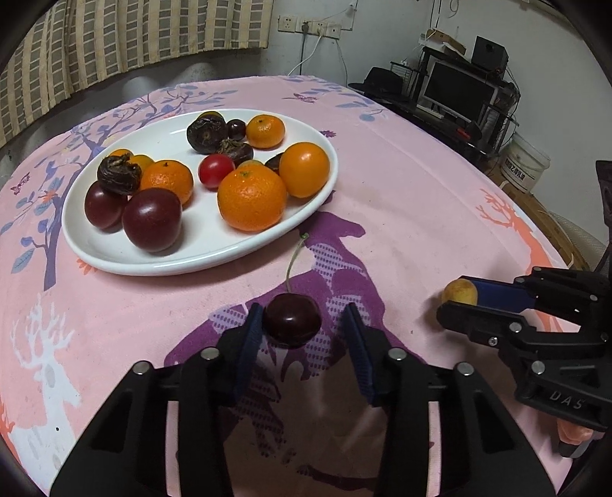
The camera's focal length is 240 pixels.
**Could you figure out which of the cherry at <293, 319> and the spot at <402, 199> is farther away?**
the spot at <402, 199>

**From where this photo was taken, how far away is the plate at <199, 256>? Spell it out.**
one hundred six millimetres

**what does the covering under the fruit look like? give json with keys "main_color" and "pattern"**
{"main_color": "pink", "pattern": "deer and trees"}

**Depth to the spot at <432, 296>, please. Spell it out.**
one hundred forty-eight millimetres

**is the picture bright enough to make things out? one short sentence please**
yes, the scene is lit well enough to see things clearly.

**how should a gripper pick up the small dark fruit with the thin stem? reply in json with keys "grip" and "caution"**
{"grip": "close the jaws gently on both sides of the fruit", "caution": "don't squeeze hard or it could bruise or burst"}

